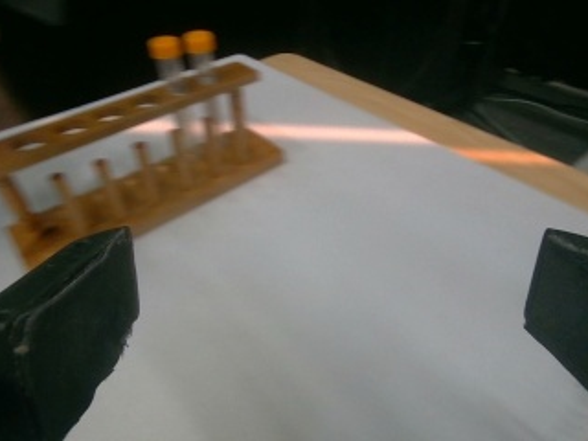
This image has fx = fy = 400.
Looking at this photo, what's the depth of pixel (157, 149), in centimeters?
The depth is 42.4 cm.
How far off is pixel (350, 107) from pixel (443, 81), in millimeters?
Best guess: 1233 mm.
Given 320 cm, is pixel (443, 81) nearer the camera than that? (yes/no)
Yes.
